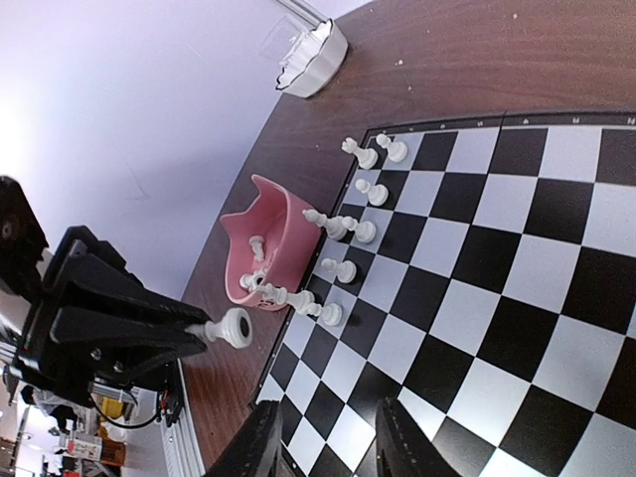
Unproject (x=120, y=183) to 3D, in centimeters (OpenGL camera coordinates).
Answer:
(-41.0, 10.6, -59.5)

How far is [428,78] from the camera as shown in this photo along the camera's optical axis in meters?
0.275

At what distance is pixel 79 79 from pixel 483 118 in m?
0.690

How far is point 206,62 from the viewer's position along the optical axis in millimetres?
597

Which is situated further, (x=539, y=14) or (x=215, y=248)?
(x=215, y=248)

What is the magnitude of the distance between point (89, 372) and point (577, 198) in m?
0.278

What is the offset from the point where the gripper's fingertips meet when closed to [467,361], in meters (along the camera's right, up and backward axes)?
(0.067, -0.005, -0.051)

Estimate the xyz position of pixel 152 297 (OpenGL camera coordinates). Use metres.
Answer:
(-0.086, -0.031, -0.154)

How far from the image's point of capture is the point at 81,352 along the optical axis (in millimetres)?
133

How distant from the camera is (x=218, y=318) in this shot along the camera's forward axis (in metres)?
0.449

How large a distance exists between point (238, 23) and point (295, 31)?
0.209 metres

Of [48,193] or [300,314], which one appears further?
[48,193]

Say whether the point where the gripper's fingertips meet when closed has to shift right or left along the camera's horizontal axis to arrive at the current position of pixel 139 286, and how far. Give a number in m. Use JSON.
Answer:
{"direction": "left", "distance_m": 0.096}

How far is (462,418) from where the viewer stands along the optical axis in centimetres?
13.1

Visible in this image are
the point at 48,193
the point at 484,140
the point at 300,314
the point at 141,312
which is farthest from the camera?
the point at 48,193

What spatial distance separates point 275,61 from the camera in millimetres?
491

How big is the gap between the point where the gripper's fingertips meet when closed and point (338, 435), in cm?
11.6

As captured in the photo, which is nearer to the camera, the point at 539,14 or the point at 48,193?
the point at 539,14

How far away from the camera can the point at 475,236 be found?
6.58 inches

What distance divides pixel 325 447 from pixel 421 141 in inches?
8.64

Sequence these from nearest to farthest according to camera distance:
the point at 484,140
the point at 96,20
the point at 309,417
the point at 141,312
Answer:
the point at 141,312 < the point at 484,140 < the point at 309,417 < the point at 96,20

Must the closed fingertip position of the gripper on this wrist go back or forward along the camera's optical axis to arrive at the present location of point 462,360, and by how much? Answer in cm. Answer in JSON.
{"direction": "forward", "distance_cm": 5.3}

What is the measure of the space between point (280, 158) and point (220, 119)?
25.2 centimetres

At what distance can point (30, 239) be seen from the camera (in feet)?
0.369

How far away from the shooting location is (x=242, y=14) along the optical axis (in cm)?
59.7

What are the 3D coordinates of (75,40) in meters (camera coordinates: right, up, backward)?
(-0.485, 0.382, -0.457)

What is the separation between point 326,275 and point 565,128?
0.636ft
